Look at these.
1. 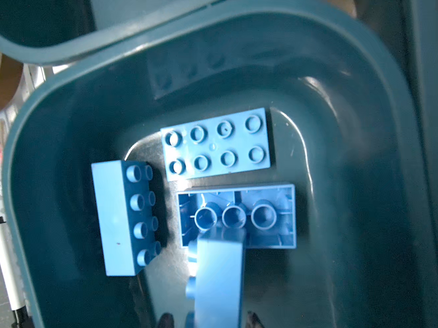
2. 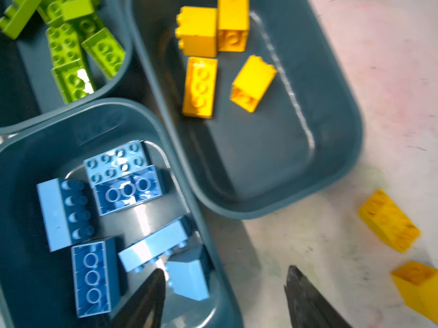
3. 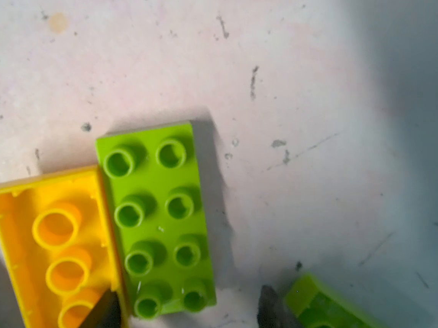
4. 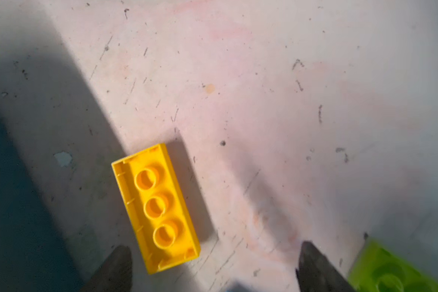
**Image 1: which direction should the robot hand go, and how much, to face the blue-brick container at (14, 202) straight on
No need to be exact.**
88 millimeters to the left; 38 millimeters up.

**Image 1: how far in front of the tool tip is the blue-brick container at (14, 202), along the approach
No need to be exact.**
32 millimeters.

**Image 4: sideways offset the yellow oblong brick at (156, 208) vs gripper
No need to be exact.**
30 millimeters to the left.

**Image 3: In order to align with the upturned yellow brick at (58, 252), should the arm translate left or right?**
Left.

